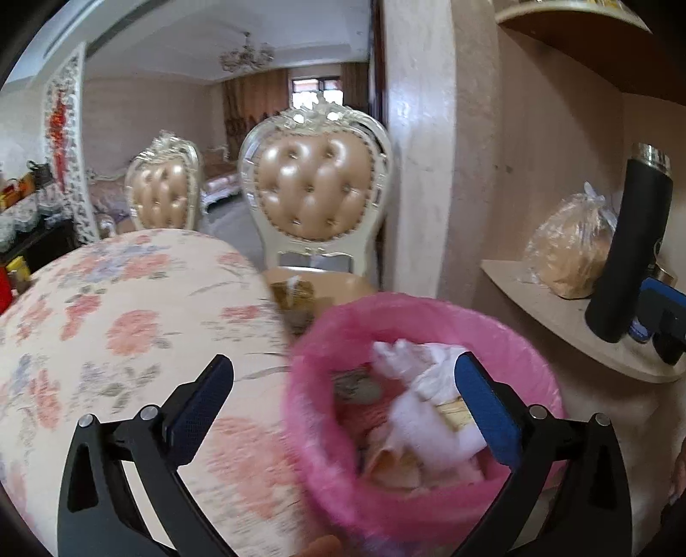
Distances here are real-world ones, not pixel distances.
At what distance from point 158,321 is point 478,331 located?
0.392 meters

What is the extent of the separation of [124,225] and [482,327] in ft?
9.938

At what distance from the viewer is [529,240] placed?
0.287m

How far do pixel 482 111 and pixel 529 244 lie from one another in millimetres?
186

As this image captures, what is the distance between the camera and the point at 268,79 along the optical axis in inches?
153.83

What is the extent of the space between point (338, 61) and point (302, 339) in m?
5.099

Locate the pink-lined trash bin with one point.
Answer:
(428, 510)

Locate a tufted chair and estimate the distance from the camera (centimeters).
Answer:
(317, 192), 82.6 centimeters

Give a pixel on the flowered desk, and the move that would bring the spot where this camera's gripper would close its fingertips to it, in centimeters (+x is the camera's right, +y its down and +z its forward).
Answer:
[129, 317], offset (-31.3, 1.4, 15.5)

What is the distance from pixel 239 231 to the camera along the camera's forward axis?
2.991m

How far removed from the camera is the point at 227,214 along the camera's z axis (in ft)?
11.795

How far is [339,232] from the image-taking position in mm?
904

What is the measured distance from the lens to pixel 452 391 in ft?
0.821

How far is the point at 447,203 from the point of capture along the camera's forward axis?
13.69 inches

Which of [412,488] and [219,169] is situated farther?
[219,169]

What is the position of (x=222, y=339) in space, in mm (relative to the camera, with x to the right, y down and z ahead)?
(-132, 61, 257)

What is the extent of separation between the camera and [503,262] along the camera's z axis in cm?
33.9

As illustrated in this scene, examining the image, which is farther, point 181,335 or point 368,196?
point 368,196

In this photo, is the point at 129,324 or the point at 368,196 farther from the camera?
the point at 368,196

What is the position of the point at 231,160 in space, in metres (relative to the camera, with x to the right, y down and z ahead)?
(-2.408, -2.609, 4.783)
